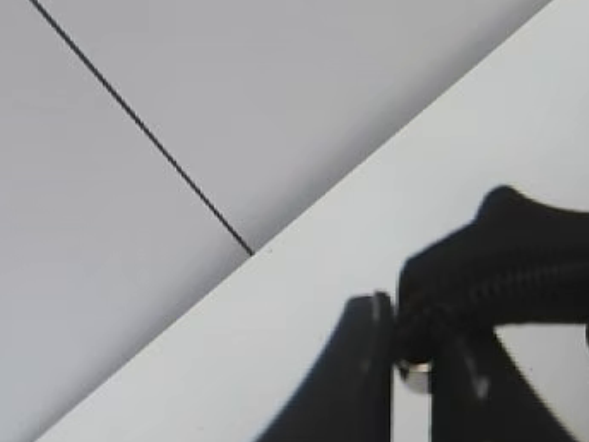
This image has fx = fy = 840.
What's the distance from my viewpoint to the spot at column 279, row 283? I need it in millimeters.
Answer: About 442 mm
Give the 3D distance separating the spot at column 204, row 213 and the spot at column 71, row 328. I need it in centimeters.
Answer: About 9.4 cm
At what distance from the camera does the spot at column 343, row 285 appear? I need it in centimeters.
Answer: About 42.3 cm
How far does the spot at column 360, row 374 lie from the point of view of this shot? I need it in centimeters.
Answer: About 9.5 cm
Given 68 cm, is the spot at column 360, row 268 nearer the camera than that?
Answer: Yes
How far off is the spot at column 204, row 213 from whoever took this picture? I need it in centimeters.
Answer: About 50.4 cm
